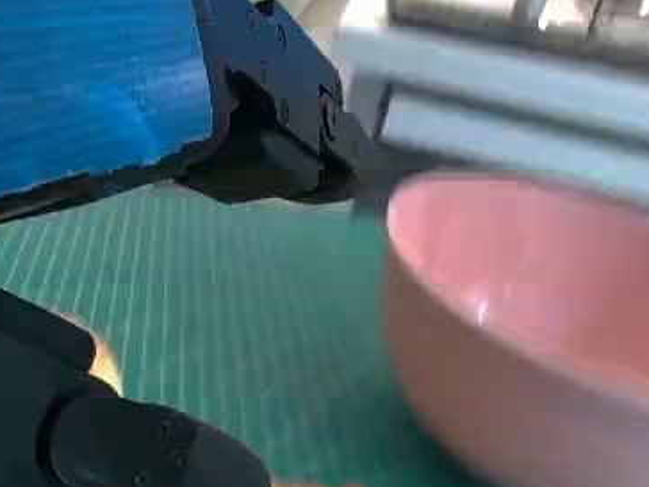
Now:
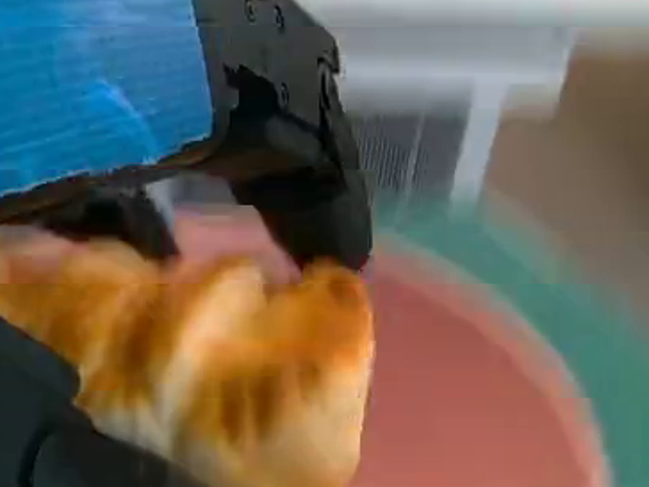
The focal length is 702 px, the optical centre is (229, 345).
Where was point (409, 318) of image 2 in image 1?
out of view
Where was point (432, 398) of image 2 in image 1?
out of view
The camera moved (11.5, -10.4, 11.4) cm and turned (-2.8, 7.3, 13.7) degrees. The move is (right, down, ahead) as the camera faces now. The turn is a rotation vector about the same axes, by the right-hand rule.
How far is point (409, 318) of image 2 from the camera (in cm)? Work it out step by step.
Same point in image 1: out of view, so can't triangulate
Depth by eye ≈ 27.7 cm
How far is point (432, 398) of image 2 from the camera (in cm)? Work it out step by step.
Same point in image 1: out of view, so can't triangulate
Depth by eye ≈ 26.6 cm
